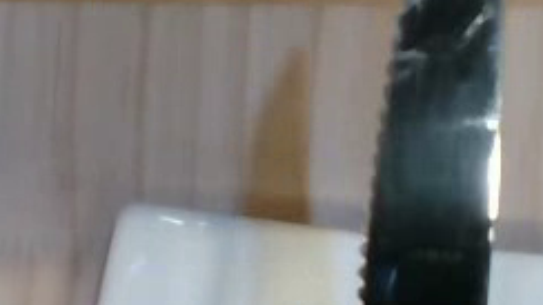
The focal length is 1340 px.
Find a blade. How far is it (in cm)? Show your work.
Position in the image: (437, 165)
Edge pixels: (377, 177), (496, 189)
Apparent size = √((496 − 377)² + (189 − 177)²) = 120 px
True size ≈ 1.3 cm
Distance = focal length × true size / apparent size = 1340 × 1.3 / 120 = 14.5 cm
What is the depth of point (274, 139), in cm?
30.9
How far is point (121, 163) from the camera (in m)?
0.314
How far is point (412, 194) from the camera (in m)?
0.147
